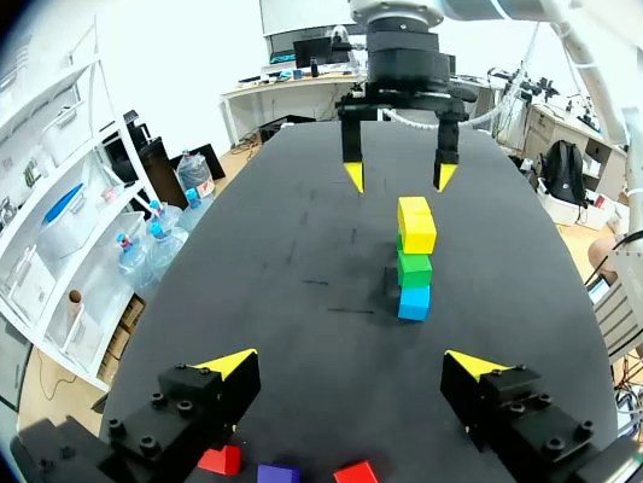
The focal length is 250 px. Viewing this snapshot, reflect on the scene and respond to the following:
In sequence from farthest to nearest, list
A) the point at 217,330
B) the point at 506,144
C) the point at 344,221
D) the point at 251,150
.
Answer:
the point at 251,150, the point at 506,144, the point at 344,221, the point at 217,330

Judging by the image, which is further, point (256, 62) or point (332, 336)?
point (256, 62)

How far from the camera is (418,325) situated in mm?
252

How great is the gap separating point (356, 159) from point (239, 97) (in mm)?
3250

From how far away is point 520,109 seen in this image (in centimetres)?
153.9

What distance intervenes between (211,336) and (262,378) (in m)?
0.09

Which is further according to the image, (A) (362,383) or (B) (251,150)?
(B) (251,150)

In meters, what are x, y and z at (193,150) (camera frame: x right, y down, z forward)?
(-1.117, -0.796, 1.904)

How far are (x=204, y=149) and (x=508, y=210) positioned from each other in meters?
2.20

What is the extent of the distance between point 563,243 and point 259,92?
3.68 m

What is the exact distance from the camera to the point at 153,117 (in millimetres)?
1733

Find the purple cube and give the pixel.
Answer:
[278, 482]

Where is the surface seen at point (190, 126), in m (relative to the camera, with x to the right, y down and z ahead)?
(-1.380, -1.201, 2.185)

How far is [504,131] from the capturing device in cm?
193.8

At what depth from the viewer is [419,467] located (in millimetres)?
144

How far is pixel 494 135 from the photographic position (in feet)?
6.80

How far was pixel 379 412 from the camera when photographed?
19.3 cm

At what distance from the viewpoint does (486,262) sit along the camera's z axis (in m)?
0.30
